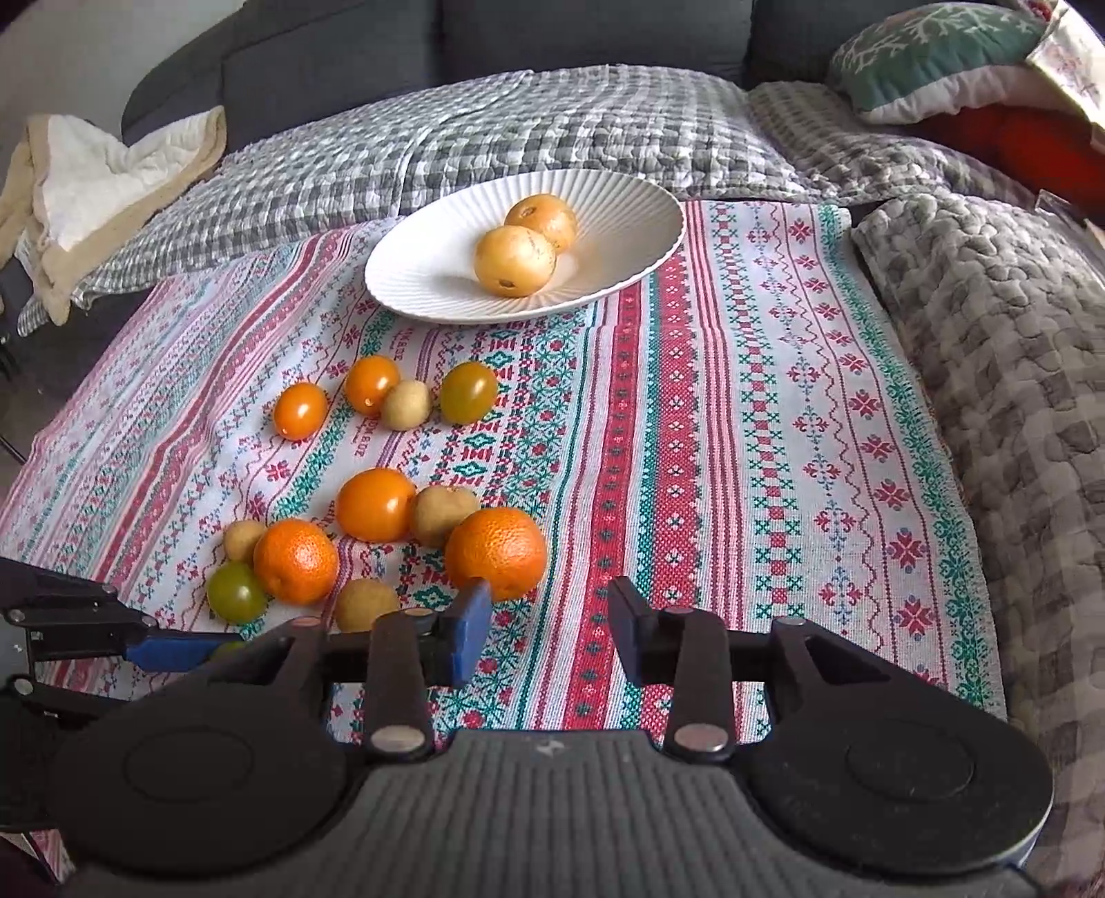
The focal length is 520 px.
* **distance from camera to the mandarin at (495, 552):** 6.8 in
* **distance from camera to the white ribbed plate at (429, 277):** 12.7 in
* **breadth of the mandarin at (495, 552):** 1.5 in
